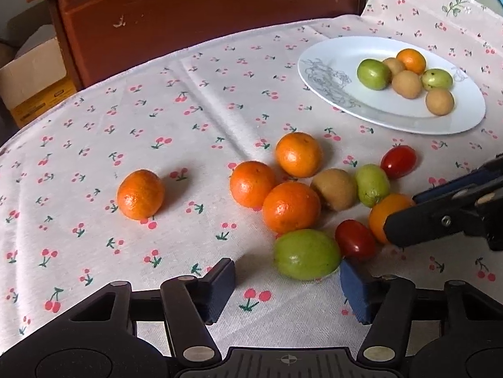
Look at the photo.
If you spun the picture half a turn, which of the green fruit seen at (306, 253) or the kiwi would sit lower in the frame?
the kiwi
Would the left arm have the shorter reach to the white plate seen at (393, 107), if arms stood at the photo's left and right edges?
no
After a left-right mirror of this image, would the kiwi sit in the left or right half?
left
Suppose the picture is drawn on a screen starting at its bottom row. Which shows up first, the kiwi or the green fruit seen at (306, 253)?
the green fruit
